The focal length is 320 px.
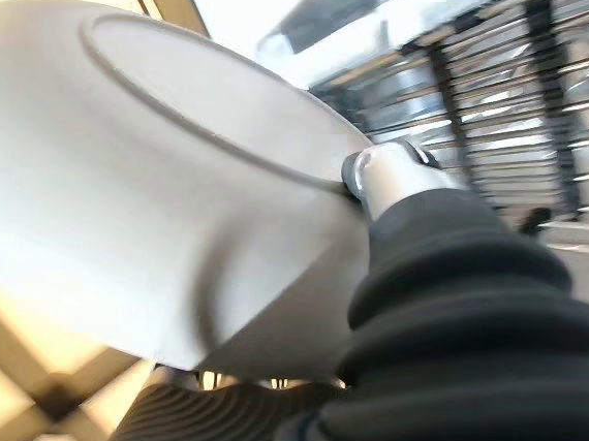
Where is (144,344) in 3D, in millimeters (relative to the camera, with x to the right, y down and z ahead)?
(-35, 29, 70)

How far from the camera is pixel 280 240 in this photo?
84 millimetres

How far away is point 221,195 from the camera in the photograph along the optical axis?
3.20 inches

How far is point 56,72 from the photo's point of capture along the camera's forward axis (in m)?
0.077

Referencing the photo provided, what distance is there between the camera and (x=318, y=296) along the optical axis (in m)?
0.085

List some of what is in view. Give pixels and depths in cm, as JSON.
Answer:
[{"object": "white plate", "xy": [135, 175], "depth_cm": 7.5}]

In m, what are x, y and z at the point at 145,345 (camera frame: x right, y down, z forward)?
(-0.035, 0.029, 0.071)

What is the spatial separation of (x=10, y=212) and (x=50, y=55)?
0.142 feet

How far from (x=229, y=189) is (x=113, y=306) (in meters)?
0.039

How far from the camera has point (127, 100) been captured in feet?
0.264

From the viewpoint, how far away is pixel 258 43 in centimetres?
41.0

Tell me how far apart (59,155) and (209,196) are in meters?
0.036

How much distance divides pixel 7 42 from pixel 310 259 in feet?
0.320

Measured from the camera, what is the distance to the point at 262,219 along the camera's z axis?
3.30 inches

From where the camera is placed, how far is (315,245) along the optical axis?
8.7 cm
